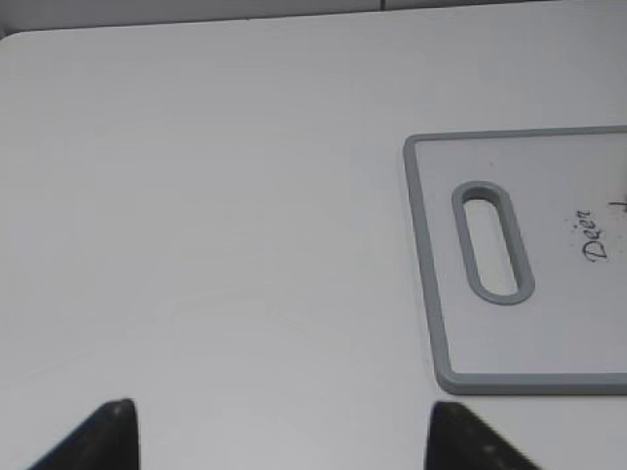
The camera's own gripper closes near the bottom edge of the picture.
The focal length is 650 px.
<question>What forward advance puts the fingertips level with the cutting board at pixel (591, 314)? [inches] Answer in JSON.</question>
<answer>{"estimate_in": 10.2}</answer>
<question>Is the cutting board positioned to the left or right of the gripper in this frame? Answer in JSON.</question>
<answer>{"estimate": "right"}</answer>
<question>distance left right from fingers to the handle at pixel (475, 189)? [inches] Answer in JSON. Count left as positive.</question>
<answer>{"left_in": -5.7}</answer>
